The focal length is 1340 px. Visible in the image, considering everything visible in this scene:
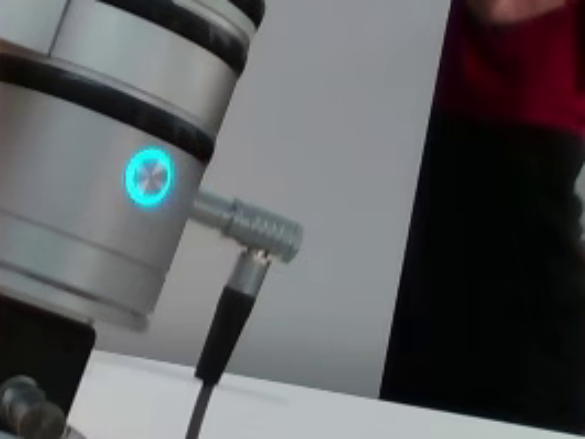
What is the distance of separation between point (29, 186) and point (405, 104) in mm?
514

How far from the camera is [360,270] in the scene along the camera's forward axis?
808 millimetres

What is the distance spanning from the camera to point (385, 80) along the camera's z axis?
78.2 cm

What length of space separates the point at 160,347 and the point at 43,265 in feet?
1.760

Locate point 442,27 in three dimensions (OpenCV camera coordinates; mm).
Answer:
(85, -109, 778)

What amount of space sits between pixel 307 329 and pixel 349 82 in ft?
0.497

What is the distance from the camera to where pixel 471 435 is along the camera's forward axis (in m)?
0.746

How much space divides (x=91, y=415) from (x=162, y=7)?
431mm

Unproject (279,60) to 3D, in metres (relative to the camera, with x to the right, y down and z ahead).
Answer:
(-0.008, -0.091, 0.781)

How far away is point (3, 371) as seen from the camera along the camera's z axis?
29.4 cm

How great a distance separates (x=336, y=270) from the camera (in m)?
0.808

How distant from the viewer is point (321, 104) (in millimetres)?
786

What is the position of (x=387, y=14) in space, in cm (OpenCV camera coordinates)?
(5.4, -11.6, 77.4)

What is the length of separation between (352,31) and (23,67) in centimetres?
49.6

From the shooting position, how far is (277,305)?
2.668ft

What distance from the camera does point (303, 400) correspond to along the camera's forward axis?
29.98 inches

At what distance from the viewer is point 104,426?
679 mm
